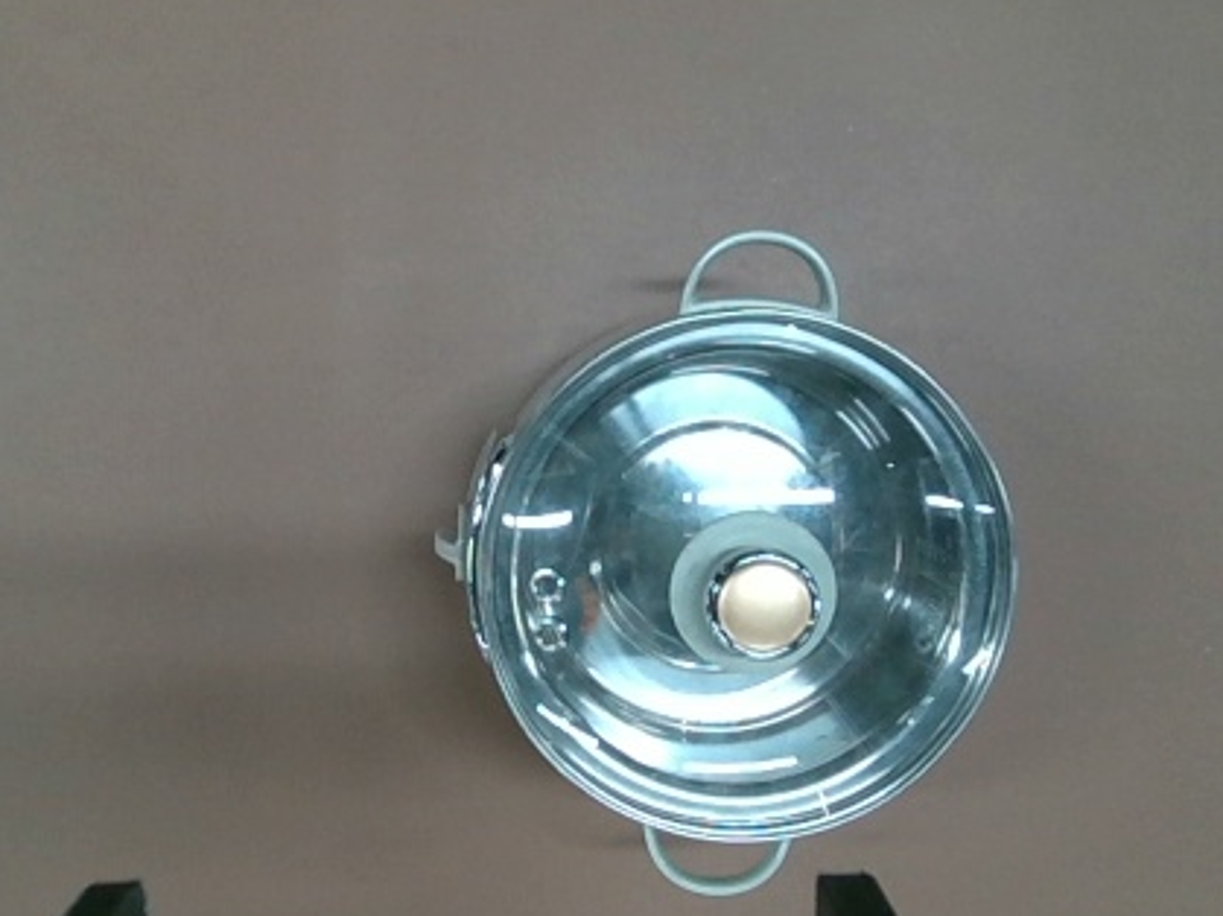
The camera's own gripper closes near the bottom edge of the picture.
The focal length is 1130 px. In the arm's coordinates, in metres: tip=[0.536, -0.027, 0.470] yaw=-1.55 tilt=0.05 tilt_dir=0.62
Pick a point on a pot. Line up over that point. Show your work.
Pot: at (731, 546)
Where the gripper would land: (552, 539)
Error right in the picture ~ 0.077 m
Error up in the picture ~ 0.009 m
Picture right, in the arm's axes = (cos(yaw), sin(yaw)) = (cos(-1.55), sin(-1.55)) = (0.021, -1.000)
Picture up, in the arm's axes = (-sin(yaw), cos(yaw)) = (1.000, 0.021)
Move = error right * picture right + error up * picture up = 0.077 * (0.021, -1.000) + 0.009 * (1.000, 0.021) = (0.011, -0.077) m
New position = tip + move = (0.536, -0.027) + (0.011, -0.077) = (0.547, -0.104) m
Length of the move = sqrt(0.011**2 + (-0.077)**2) = 0.078 m
Lined up to begin with (within 0.02 m)? 0.078 >= 0.02, so no
